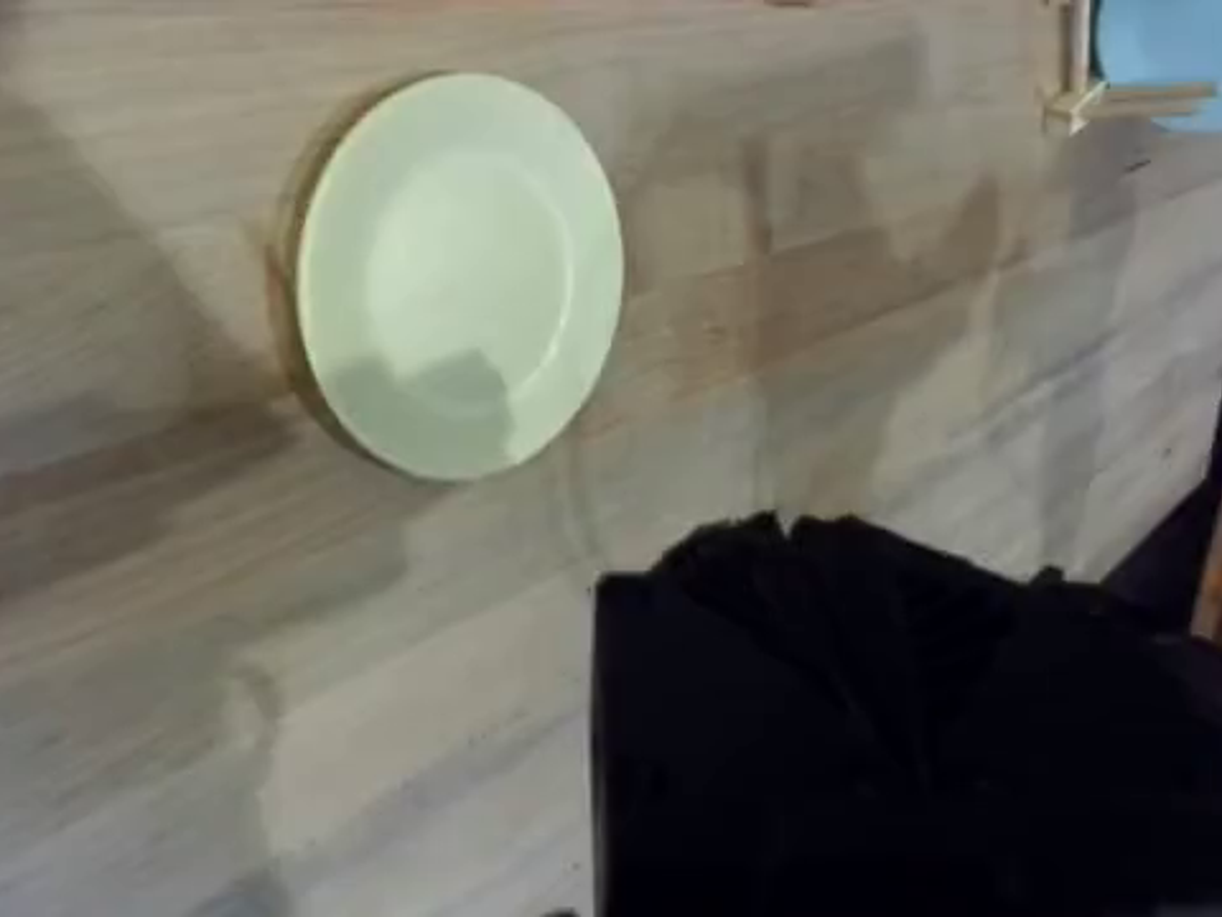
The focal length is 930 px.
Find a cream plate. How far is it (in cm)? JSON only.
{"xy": [464, 253], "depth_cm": 27.1}
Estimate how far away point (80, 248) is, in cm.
20.5
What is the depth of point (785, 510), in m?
0.43
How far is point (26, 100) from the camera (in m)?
0.19
